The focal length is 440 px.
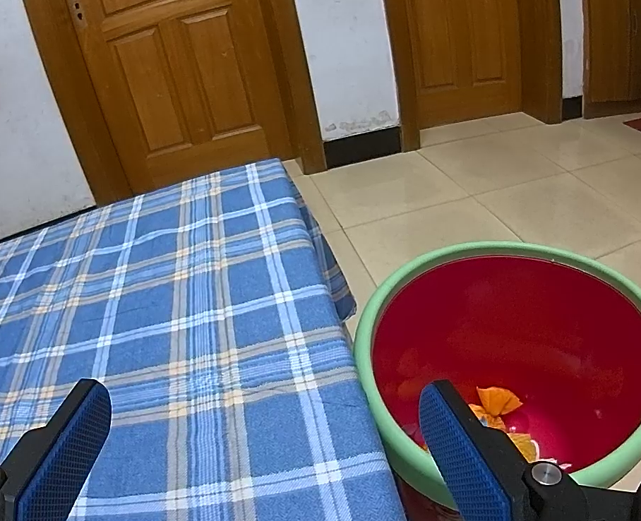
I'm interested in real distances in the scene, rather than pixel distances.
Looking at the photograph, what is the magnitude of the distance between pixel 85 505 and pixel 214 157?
1.819 m

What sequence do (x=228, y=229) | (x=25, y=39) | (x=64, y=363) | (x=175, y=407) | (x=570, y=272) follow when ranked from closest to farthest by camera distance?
(x=175, y=407) < (x=64, y=363) < (x=570, y=272) < (x=228, y=229) < (x=25, y=39)

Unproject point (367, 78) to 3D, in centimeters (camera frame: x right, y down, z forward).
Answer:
(20.2, -72.6, 164.2)

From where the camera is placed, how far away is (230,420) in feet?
0.806

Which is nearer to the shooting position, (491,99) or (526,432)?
(526,432)

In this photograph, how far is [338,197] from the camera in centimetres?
160.3

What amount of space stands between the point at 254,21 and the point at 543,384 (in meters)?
1.695

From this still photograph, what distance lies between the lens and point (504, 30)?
73.36 inches

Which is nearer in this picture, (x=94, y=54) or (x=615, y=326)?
(x=615, y=326)

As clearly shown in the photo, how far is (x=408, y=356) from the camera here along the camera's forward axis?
38.5 centimetres

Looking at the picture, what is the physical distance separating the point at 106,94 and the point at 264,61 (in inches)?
27.13

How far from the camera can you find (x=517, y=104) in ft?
6.904

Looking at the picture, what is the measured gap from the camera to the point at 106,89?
158.9 cm

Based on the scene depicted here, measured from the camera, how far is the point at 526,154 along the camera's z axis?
5.612 ft

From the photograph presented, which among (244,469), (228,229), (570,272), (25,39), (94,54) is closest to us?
(244,469)

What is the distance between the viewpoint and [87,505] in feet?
0.656

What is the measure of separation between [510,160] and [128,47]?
164.4 centimetres

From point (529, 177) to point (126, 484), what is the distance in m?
1.682

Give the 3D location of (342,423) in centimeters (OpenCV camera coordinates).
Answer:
(1.4, 9.2, 23.5)

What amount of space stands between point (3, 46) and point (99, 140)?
576mm

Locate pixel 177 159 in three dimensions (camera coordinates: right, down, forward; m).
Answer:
(-0.633, -0.455, 1.846)

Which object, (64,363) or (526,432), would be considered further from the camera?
(526,432)

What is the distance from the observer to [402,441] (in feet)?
0.785
